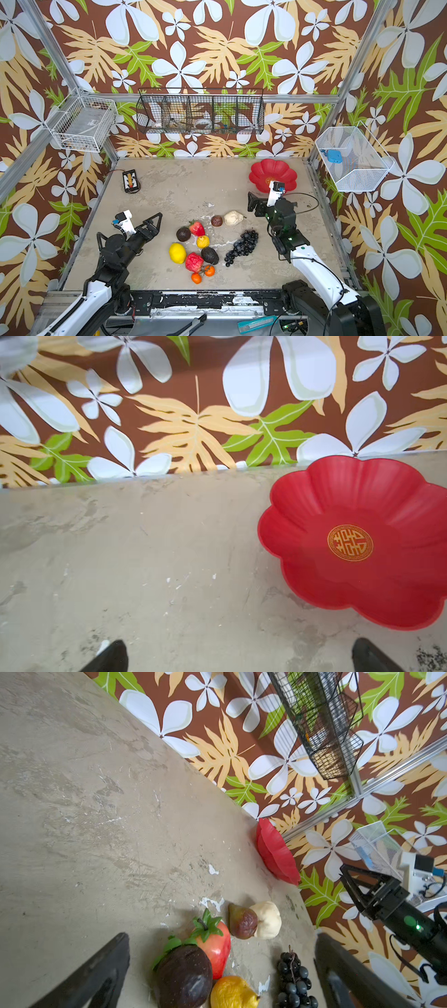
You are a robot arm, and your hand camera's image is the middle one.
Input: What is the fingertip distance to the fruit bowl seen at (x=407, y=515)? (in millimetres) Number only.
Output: 347
